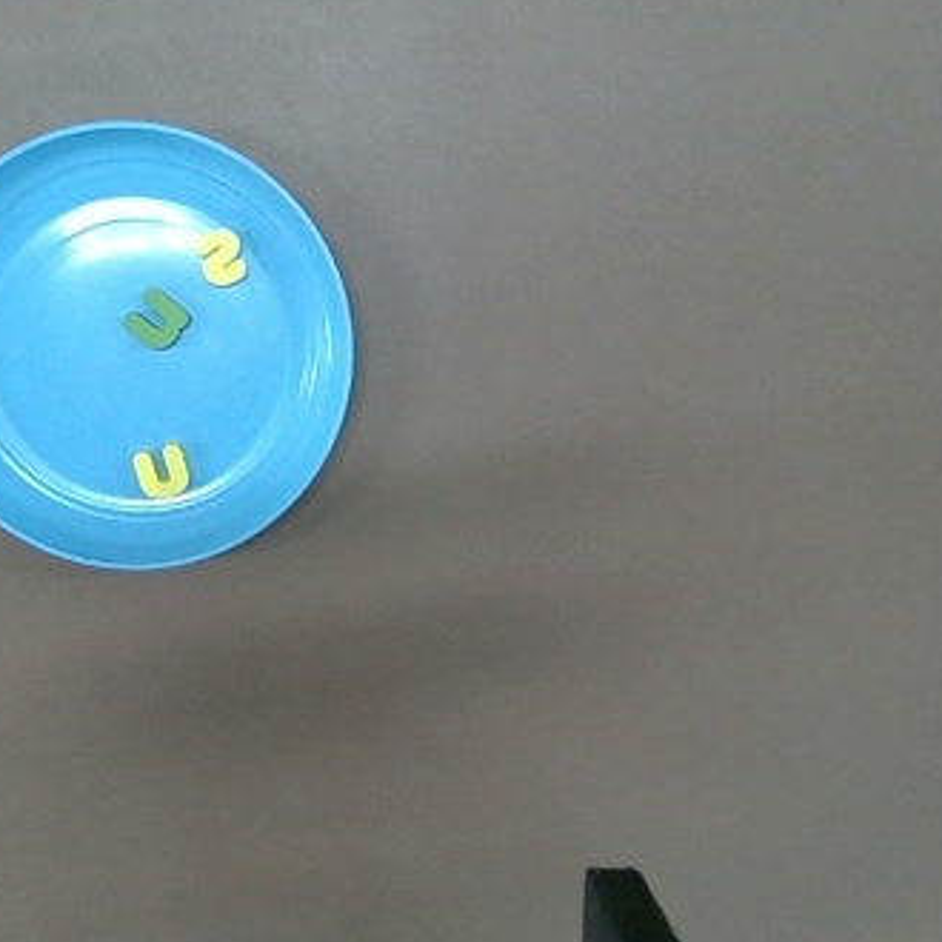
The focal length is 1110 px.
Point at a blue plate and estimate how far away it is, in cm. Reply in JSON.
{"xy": [129, 332], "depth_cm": 50.4}
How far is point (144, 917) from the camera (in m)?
0.565
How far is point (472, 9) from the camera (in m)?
0.488
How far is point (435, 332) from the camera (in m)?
0.514
